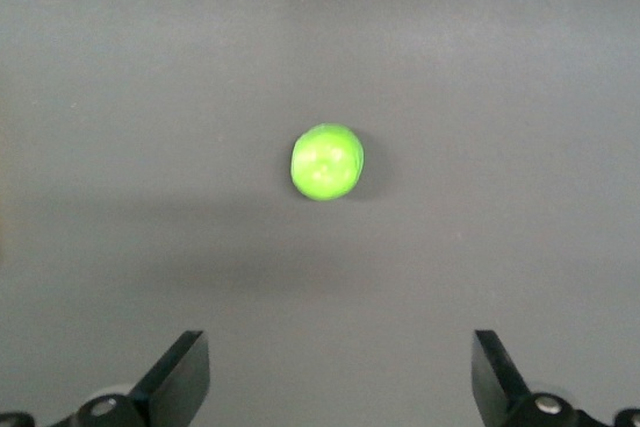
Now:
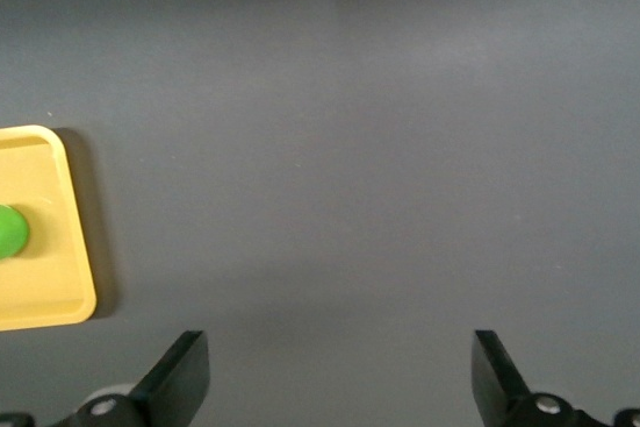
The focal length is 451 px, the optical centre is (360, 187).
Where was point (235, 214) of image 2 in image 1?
[141, 182]
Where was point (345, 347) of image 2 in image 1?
[249, 344]
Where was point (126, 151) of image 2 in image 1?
[17, 89]
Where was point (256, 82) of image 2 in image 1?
[182, 32]
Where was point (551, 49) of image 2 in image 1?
[527, 53]
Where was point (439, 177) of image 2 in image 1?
[379, 177]
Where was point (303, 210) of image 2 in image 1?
[221, 189]
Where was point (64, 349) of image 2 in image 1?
out of view
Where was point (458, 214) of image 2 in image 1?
[393, 221]
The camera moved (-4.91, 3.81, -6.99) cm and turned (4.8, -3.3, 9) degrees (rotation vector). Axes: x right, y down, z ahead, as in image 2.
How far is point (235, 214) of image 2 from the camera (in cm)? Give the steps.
Same point in image 1: (141, 182)
Lens distortion: small
Without the rotation = (141, 182) rotated by (-4.8, 3.3, -9) degrees = (176, 251)
Disparity in x = 176 − 235 = -59 px
Pixels from centre = 176 − 360 = -184 px
Depth = (focal length × move right − pixels from centre × move ahead) ÷ disparity = (451 × (-4.91) − (-184) × (-6.99)) ÷ (-59) = (-2214.41 − 1286.16) ÷ (-59) = -3500.57 ÷ (-59) = 59.3 cm
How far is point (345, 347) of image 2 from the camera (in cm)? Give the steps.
Same point in image 1: (249, 344)
Lens distortion: small
Without the rotation = (249, 344) rotated by (-4.8, 3.3, -9) degrees = (302, 400)
Disparity in y = 400 − 347 = 53 px
Pixels from centre = 400 − 187 = 213 px
Depth = (focal length × move down − pixels from centre × move ahead) ÷ disparity = (451 × 3.81 − 213 × (-6.99)) ÷ 53 = (1718.31 − (-1488.87)) ÷ 53 = 3207.18 ÷ 53 = 60.5 cm
